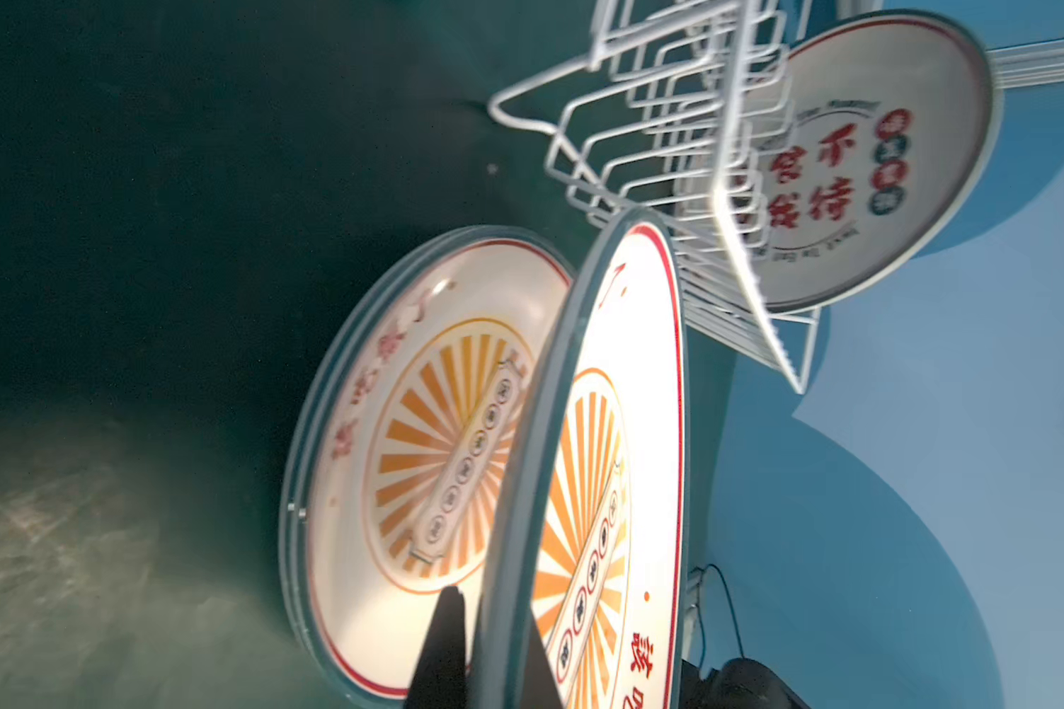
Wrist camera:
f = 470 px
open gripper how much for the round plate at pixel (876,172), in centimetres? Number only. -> 11.3
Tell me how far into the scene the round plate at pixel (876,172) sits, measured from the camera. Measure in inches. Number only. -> 11.4
